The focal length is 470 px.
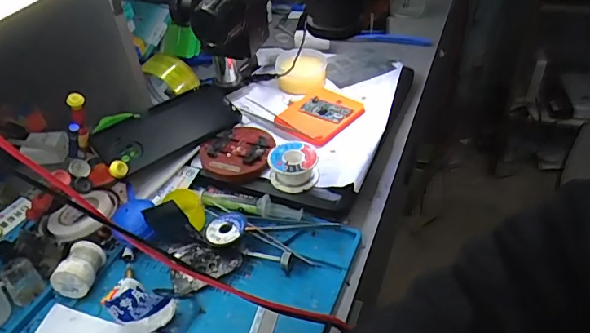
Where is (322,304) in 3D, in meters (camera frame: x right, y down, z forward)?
(0.025, 0.125, 0.422)

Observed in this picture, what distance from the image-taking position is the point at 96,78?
0.574 m

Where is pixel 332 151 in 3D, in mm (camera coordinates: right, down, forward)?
(44, -18, 556)

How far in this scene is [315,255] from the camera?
18.33 inches

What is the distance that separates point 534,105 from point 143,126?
153.8cm

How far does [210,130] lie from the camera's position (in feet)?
1.863

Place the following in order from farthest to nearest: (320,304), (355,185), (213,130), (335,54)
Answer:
(335,54) → (213,130) → (355,185) → (320,304)

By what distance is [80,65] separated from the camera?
1.853ft

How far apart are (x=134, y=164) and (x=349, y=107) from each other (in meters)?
0.276

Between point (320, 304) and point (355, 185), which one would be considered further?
point (355, 185)

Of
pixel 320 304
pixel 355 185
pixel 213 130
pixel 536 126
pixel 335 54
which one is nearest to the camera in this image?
pixel 320 304

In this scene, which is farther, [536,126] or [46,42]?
[536,126]

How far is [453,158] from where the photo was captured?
1.680 m

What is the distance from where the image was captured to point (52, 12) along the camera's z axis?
0.520 meters

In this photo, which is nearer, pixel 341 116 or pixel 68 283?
pixel 68 283

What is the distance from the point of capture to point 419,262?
1.469 metres

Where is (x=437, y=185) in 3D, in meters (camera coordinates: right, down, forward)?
(0.488, 0.066, 1.597)

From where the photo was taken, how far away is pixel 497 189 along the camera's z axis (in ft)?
5.267

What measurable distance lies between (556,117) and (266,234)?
1419 mm

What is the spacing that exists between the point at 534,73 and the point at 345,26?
1331 mm

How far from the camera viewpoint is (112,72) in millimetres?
560

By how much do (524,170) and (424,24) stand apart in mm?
965
